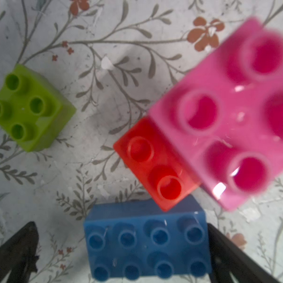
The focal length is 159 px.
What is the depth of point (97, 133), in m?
0.10
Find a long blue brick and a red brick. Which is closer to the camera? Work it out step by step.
Long blue brick: at (147, 242), depth: about 8.1 cm
Red brick: at (151, 169), depth: about 6.0 cm
Compare the depths: 6.0 < 8.1
Answer: red brick
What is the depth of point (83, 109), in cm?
9.9
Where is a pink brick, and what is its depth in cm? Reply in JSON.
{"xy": [245, 115], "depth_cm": 3.7}
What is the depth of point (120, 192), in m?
0.10
